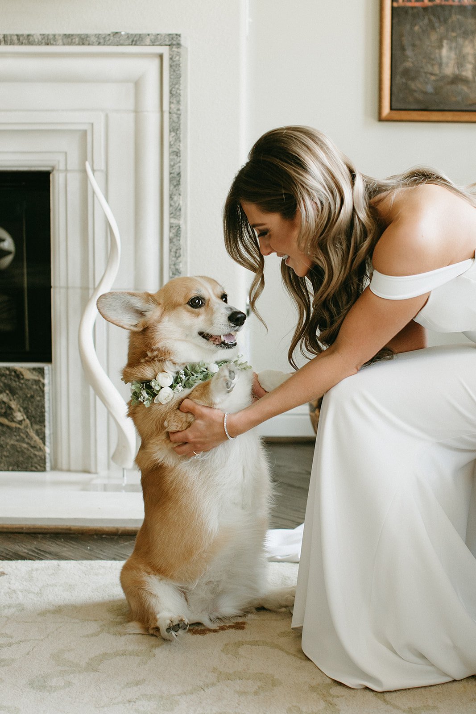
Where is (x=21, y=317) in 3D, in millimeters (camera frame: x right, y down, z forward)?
(-960, -173, 2746)

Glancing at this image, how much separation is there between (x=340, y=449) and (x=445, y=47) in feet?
8.84

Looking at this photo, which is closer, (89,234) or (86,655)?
(86,655)

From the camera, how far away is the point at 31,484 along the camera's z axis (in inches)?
97.3

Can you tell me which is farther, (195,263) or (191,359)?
(195,263)

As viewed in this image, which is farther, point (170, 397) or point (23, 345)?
point (23, 345)

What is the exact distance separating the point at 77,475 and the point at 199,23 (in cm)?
187

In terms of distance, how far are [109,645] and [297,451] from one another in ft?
6.25

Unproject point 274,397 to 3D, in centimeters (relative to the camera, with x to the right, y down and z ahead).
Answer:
(7, 8, 127)

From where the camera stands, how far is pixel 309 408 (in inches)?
117

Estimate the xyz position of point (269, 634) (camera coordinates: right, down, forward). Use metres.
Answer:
(0.07, 0.60, 1.33)

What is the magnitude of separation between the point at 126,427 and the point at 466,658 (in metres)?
1.49

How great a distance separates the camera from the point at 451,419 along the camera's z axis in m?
1.17

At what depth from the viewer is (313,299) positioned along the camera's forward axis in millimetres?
1392

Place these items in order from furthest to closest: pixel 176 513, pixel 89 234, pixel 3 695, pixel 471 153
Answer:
1. pixel 471 153
2. pixel 89 234
3. pixel 176 513
4. pixel 3 695

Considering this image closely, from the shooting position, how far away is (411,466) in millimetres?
1154

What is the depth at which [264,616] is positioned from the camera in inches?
56.6

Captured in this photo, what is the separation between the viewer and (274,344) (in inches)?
132

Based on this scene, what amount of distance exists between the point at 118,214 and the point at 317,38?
1512 millimetres

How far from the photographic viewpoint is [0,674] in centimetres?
118

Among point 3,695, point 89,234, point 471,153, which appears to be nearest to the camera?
point 3,695

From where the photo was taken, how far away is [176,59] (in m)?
2.40

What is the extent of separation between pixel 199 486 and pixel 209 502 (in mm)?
42
